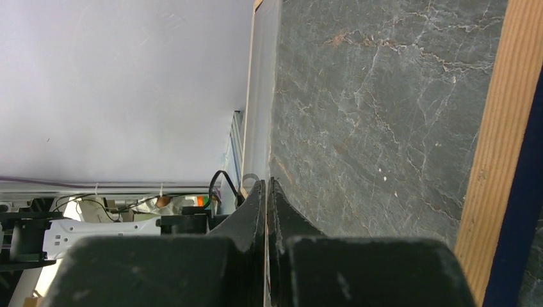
Looking at the spot at pixel (219, 245) and the spot at pixel (168, 149), what sits nearer the lens is the spot at pixel (219, 245).
Comparing the spot at pixel (189, 149) and the spot at pixel (31, 94), the more distant object is the spot at pixel (189, 149).
Along the camera's viewing axis, the spot at pixel (531, 112) is 98 millimetres out.
